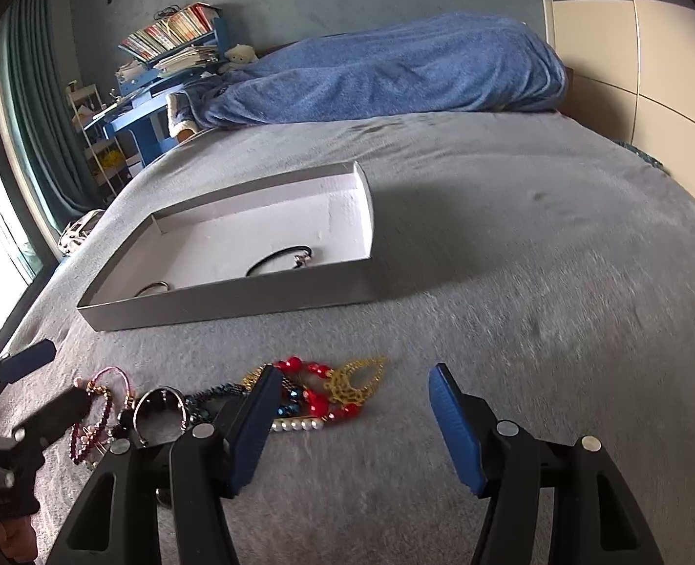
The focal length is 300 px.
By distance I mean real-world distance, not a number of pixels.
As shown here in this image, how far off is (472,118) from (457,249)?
61.6 centimetres

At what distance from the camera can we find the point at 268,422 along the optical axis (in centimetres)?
9.3

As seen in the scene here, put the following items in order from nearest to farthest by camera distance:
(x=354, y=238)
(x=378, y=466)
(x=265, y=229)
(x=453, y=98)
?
(x=378, y=466) → (x=354, y=238) → (x=265, y=229) → (x=453, y=98)

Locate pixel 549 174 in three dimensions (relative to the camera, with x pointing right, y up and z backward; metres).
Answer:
(0.290, 0.161, -0.344)

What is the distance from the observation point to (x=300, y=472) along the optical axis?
0.124m

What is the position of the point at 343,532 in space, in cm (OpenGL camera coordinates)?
(-0.2, -10.8, -9.8)

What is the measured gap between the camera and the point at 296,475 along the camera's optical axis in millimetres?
123

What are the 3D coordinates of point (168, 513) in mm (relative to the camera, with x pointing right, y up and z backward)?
(-99, -123, -104)

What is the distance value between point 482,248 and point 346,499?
0.695ft

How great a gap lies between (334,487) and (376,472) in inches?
0.83

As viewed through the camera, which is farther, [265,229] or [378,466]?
[265,229]

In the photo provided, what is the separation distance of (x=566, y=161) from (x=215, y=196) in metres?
0.548

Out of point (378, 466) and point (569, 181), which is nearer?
point (378, 466)

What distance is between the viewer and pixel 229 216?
1.151ft

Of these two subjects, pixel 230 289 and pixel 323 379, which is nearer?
pixel 323 379

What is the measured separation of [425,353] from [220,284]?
138mm

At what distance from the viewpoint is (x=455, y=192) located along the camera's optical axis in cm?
31.9

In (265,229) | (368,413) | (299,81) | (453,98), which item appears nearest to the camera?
(368,413)

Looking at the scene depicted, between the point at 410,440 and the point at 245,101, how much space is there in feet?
3.524

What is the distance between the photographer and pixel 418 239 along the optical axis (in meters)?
0.256

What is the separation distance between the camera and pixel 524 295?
0.613 feet

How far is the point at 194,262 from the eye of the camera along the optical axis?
287mm

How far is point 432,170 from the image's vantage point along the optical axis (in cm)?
37.9
